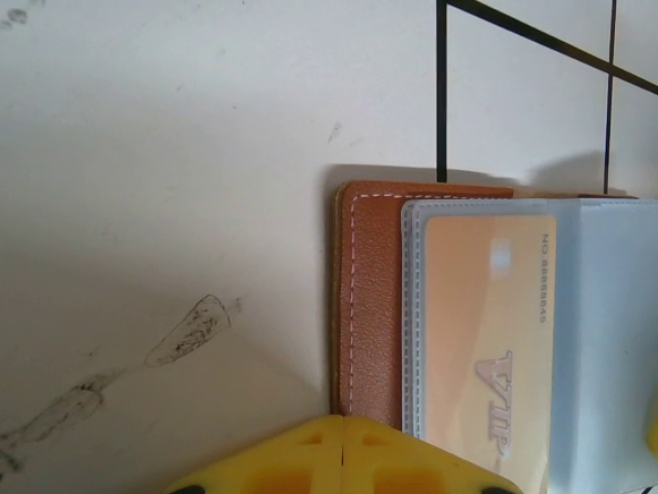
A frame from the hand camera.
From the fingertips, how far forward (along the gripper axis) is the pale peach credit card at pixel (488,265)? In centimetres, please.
Around 2.6 cm forward.
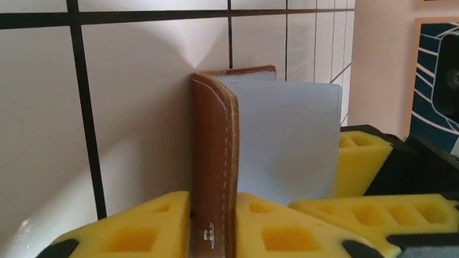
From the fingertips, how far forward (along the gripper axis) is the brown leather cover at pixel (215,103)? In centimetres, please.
Around 2.3 cm forward.
